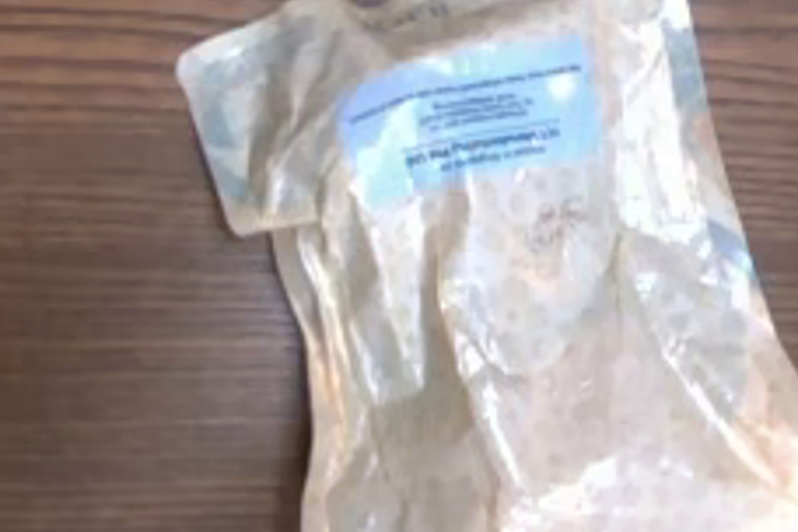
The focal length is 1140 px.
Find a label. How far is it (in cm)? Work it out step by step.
Position in the image: (488, 106)
Edges: (343, 146), (592, 88)
Span in pixels = sqrt((592 - 343)**2 + (146 - 88)**2) = 256 px
Real span ~ 7.3 cm
Depth = focal length * real span / span in pixels = 1140 * 7.3 / 256 = 32.5 cm
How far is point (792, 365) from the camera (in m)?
0.350
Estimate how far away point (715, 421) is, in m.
0.311
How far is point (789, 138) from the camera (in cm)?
35.9
